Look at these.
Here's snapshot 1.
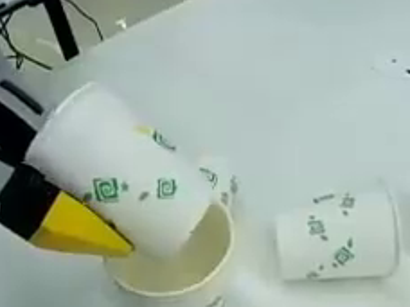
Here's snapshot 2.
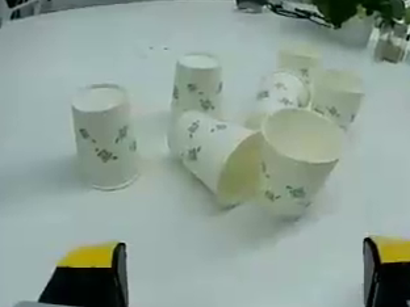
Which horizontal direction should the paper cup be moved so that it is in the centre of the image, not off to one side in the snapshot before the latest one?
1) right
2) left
1
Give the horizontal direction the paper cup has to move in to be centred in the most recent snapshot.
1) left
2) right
1
